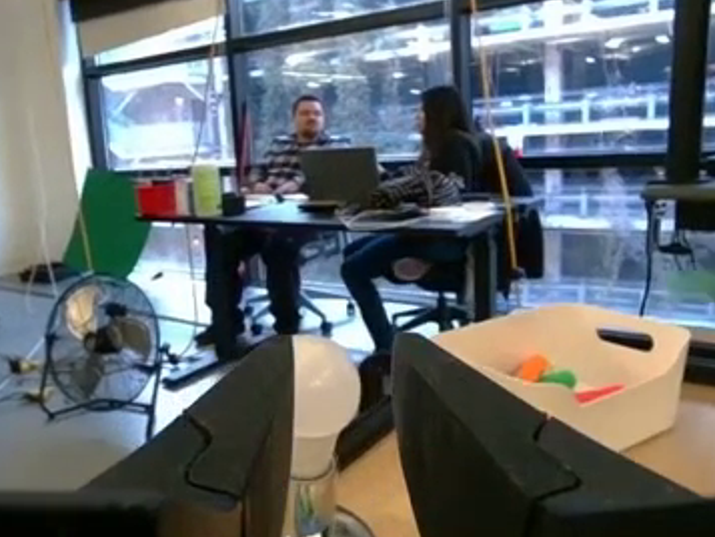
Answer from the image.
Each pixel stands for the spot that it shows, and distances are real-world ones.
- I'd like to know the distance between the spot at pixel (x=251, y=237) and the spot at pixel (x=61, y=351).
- 102 cm
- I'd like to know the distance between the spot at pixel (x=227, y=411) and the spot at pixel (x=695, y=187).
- 107 cm
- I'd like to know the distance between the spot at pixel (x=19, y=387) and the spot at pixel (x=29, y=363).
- 24 cm
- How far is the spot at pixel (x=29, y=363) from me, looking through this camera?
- 310 cm
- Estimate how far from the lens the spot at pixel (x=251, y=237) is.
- 313 cm
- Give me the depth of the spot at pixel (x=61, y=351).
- 266 cm
